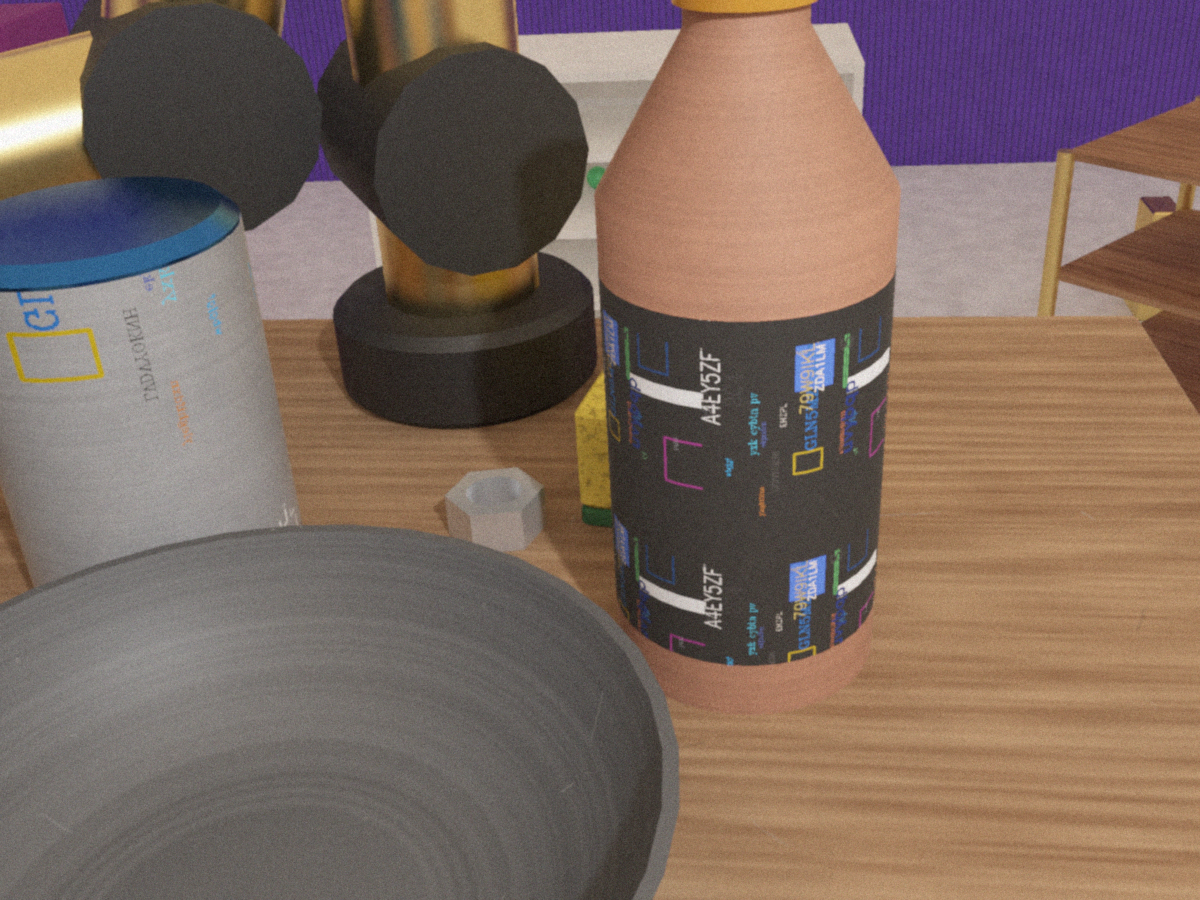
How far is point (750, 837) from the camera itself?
270 millimetres

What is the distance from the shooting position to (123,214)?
1.026ft

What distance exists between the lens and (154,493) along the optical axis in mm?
312

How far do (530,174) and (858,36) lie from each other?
11.356 ft

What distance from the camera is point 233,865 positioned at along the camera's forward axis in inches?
10.45

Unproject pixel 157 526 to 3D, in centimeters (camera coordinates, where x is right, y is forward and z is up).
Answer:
(-11.1, 31.6, -1.9)

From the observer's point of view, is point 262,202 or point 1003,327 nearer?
point 262,202

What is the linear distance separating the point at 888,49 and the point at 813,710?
3.610m

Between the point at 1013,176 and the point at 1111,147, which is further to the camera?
the point at 1013,176

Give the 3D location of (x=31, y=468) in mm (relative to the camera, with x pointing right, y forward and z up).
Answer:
(-139, 308, -5)

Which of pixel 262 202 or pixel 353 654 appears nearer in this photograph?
pixel 353 654

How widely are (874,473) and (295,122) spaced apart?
0.741 feet

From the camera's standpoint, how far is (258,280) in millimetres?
3224

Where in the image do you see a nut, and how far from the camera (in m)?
(499, 520), 0.365 m

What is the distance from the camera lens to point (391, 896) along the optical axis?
0.840ft

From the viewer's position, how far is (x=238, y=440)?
323 mm

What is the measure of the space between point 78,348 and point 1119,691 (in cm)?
25.8

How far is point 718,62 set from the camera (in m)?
0.247
